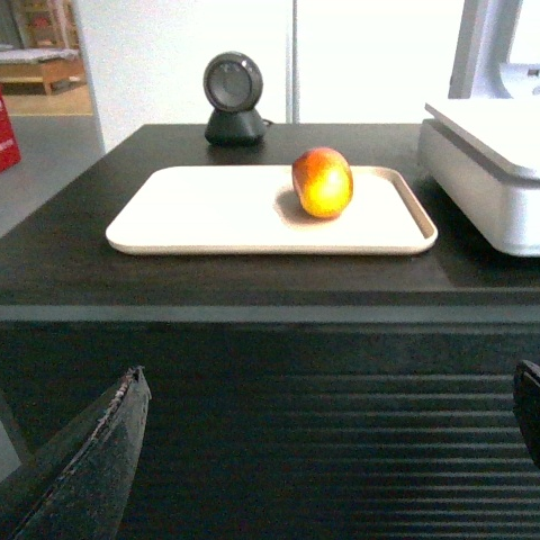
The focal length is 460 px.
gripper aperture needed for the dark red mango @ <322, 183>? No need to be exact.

0.06 m

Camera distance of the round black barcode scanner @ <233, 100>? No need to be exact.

0.71 m

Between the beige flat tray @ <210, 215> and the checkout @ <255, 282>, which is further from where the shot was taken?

the beige flat tray

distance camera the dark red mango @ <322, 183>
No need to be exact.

0.44 m

